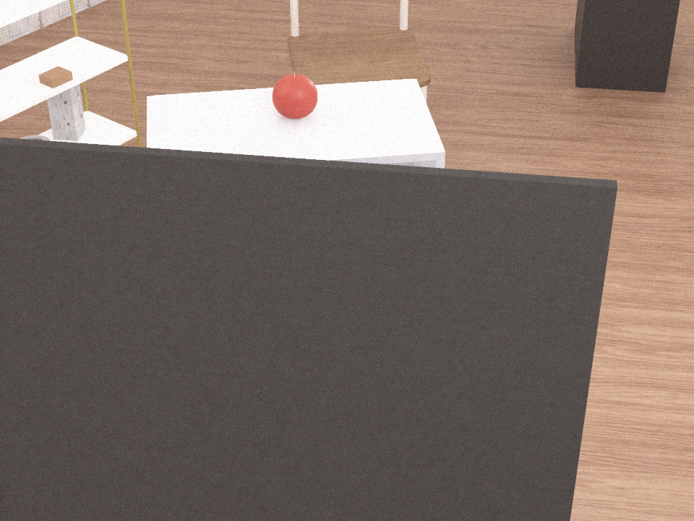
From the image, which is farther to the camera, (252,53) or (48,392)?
(252,53)

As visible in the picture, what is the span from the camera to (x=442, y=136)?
4552mm

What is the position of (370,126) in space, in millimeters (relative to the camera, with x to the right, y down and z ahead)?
(42, -241, 2189)

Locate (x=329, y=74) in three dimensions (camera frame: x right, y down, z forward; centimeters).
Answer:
(-5.8, -60.5, 395.5)

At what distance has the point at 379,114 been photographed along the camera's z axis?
2.225 m

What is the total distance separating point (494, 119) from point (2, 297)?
116.35 inches

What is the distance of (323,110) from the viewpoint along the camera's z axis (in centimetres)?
224.0

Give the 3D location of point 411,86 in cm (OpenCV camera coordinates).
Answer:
(12.3, -33.1, 231.6)

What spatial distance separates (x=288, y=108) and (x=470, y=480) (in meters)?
0.724

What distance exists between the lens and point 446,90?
486.2 centimetres

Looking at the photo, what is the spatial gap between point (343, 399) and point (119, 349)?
0.379 m

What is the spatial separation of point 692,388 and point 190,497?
1.712 metres

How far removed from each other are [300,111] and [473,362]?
0.572m

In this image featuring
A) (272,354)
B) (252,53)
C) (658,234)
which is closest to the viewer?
(272,354)

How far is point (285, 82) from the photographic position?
85.56 inches

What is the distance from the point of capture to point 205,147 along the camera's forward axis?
6.988 ft

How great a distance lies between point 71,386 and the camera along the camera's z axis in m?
2.083

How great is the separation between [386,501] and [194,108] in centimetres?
79.4

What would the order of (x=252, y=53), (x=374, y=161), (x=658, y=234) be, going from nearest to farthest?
(x=374, y=161) → (x=658, y=234) → (x=252, y=53)

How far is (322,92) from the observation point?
2.299 meters

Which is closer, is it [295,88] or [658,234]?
[295,88]

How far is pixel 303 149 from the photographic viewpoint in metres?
2.122
